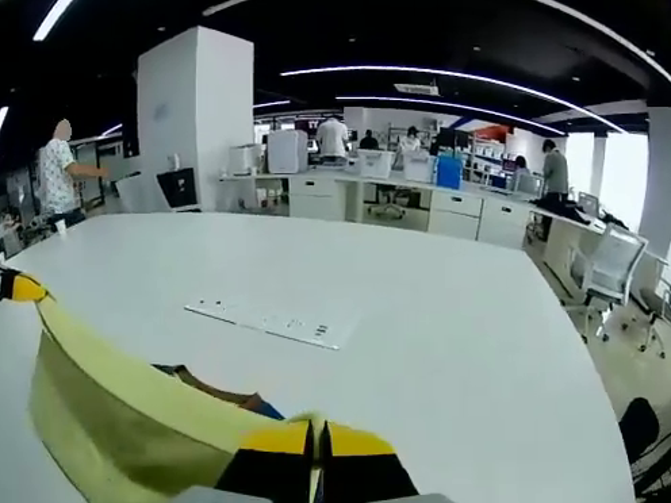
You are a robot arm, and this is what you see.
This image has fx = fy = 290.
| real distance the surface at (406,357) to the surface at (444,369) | 5.6 cm |
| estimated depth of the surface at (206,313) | 44.1 cm |
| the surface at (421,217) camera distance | 400.1 cm |
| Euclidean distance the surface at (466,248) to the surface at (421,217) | 336.7 cm |
